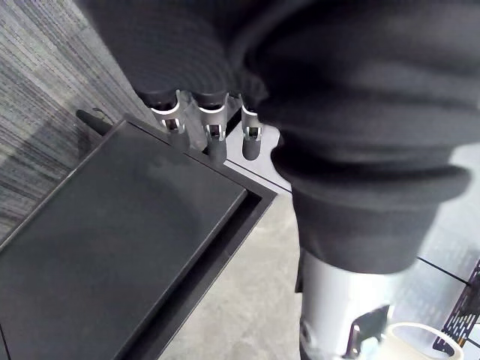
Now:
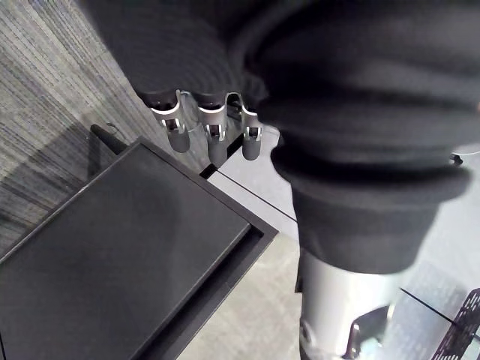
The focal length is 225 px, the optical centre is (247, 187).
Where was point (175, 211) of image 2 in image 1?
[167, 184]
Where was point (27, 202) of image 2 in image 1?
[21, 197]
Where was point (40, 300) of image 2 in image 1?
[37, 287]
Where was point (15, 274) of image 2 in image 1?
[10, 265]
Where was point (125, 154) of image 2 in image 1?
[112, 134]
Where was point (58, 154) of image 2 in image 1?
[46, 144]
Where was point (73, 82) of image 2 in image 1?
[52, 65]
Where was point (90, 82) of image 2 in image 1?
[69, 64]
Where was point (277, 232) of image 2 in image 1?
[276, 194]
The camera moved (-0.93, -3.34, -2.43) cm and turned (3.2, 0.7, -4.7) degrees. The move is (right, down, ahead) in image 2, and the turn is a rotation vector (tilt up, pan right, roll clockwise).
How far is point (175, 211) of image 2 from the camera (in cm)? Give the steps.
Same point in image 1: (167, 184)
Lens distortion: small
Without the rotation = (167, 184) rotated by (-3.2, -0.7, 4.7) degrees = (164, 190)
Shift in y = 190 − 211 = -21 px
Pixels from centre = 190 − 187 = 3 px
Depth = (focal length × move down − pixels from centre × move ahead) ÷ shift = (225 × (-3.34) − 3 × (-2.43)) ÷ (-21) = (-751.5 − (-7.29)) ÷ (-21) = -744.21 ÷ (-21) = 35.4 cm
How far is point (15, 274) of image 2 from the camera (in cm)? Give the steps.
Same point in image 1: (10, 265)
Lens distortion: small
Without the rotation = (10, 265) rotated by (-3.2, -0.7, 4.7) degrees = (-7, 260)
Shift in x = -7 − 15 = -22 px
Pixels from centre = -7 − 247 = -254 px
Depth = (focal length × move right − pixels from centre × move ahead) ÷ shift = (225 × (-0.93) − (-254) × (-2.43)) ÷ (-22) = (-209.25 − 617.22) ÷ (-22) = -826.47 ÷ (-22) = 37.6 cm
